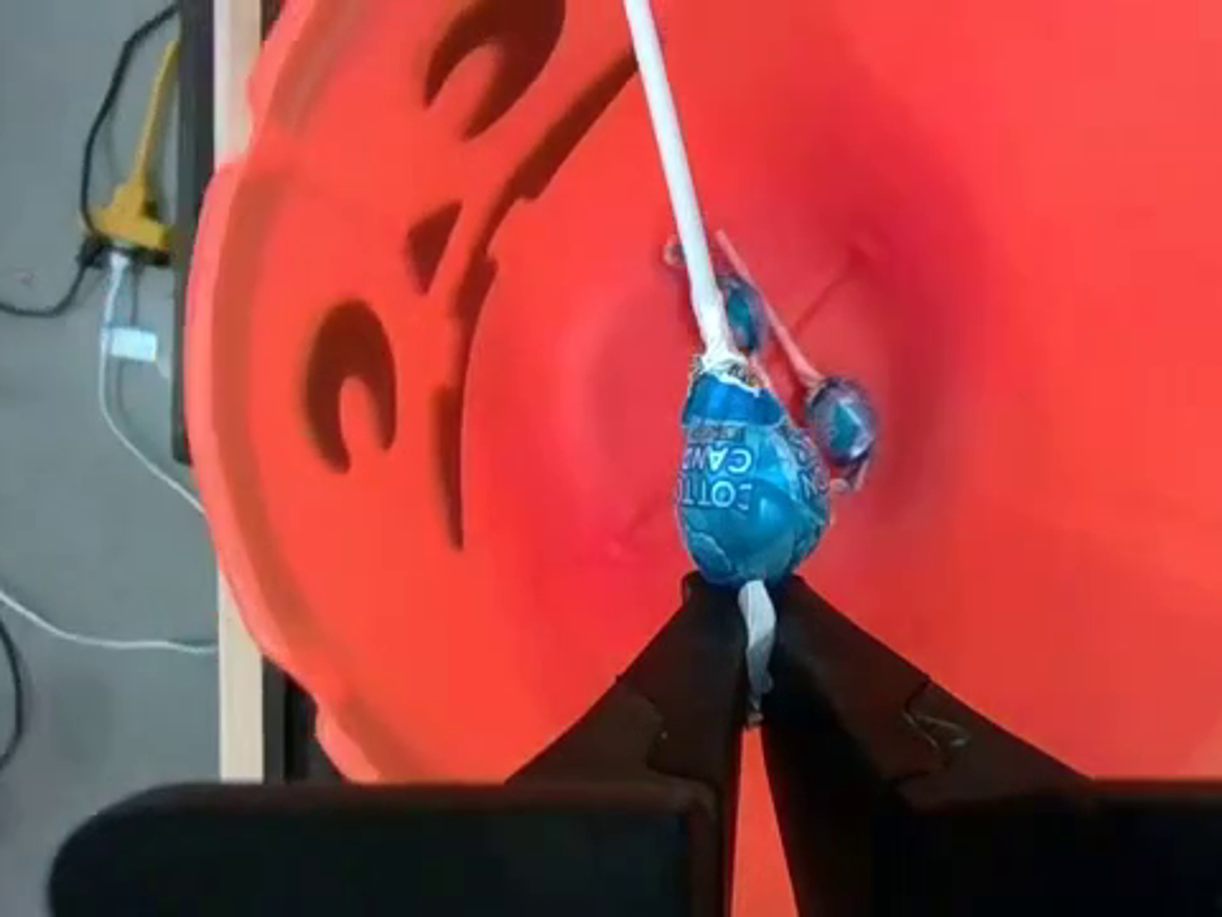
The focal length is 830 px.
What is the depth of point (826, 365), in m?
0.237
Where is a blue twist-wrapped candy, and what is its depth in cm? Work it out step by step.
Position in the image: (754, 485)
Edges: (681, 473), (826, 473)
Apparent size = 826 - 681 = 145 px
Physical size ≈ 1.9 cm
Depth = focal length × physical size / apparent size = 830 × 1.9 / 145 = 10.9 cm
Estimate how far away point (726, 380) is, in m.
0.105
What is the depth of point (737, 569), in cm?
10.0
